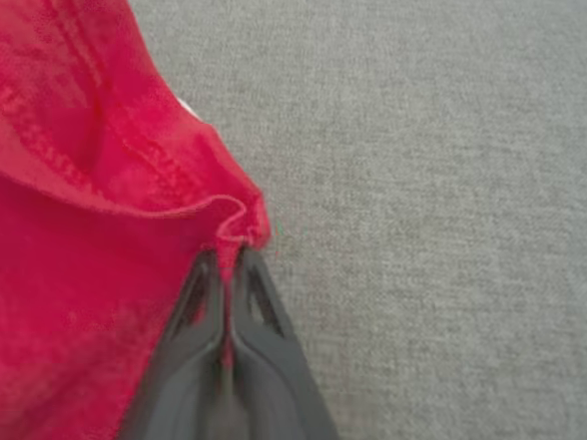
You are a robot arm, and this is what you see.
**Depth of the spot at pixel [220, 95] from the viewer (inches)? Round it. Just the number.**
6

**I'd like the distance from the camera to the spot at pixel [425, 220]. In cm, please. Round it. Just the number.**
12

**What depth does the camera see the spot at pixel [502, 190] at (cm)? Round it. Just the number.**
13

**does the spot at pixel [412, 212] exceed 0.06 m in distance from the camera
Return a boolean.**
true

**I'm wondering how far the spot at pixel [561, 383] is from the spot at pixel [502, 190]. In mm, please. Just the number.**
50

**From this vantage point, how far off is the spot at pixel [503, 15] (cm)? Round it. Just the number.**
19

